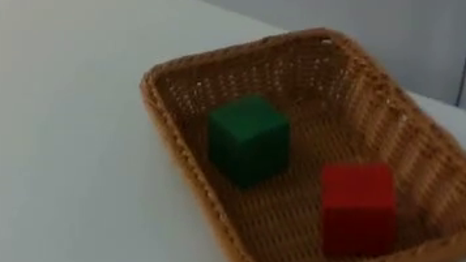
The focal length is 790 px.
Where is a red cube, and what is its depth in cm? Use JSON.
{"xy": [357, 190], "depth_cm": 55.8}
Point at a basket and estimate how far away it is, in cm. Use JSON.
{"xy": [345, 107], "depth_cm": 69.5}
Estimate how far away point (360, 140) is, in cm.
67.3
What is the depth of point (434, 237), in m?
0.59
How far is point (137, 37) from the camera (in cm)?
84.6
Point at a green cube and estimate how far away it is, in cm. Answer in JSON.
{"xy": [247, 129], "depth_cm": 61.9}
